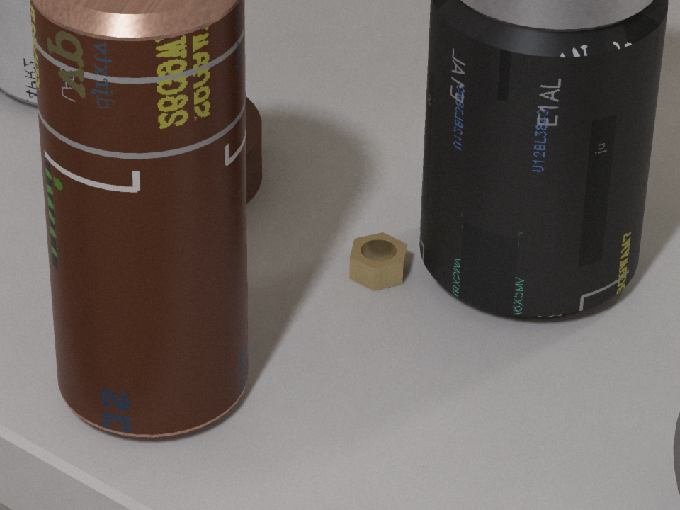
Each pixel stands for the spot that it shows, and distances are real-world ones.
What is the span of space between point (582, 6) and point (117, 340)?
15.1 centimetres

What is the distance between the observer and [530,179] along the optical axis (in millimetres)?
637

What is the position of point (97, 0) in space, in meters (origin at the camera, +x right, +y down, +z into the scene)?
(-0.058, -0.061, 0.554)

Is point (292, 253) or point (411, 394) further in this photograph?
point (292, 253)

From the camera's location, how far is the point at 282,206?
0.717 metres

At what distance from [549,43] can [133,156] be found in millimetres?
120

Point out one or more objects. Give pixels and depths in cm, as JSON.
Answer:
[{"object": "nut", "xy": [378, 261], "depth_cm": 68.1}]

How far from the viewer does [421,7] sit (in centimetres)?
81.6

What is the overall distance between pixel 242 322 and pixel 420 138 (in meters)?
0.147

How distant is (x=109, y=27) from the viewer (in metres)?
0.548

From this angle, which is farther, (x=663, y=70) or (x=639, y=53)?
(x=663, y=70)

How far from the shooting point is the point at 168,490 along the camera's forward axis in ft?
2.008

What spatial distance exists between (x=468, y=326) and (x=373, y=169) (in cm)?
8.4

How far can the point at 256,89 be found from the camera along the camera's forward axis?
0.771m

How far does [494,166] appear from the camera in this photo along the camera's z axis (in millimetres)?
638

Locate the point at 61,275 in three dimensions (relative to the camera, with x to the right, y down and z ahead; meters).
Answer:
(-0.073, 0.005, 0.604)

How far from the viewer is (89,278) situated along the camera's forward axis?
1.953 feet

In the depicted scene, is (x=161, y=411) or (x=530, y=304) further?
(x=530, y=304)
